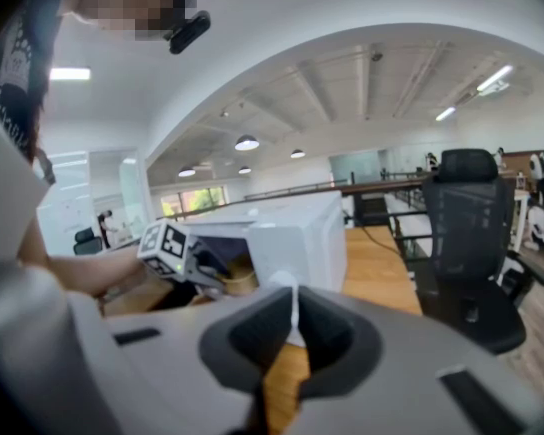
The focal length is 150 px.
(1) Tell me which of the spot at pixel x=169, y=290 and the spot at pixel x=175, y=170 is more distant from the lens.
Solution: The spot at pixel x=175, y=170
(2) What's the distance from my viewpoint to the spot at pixel x=299, y=109? Roughly is fine.
Solution: 388 cm
(3) depth of the spot at pixel x=183, y=161
Roughly is fine.
Solution: 507 cm
(4) which is nearer, the spot at pixel x=215, y=175 or the spot at pixel x=247, y=109
Solution: The spot at pixel x=247, y=109
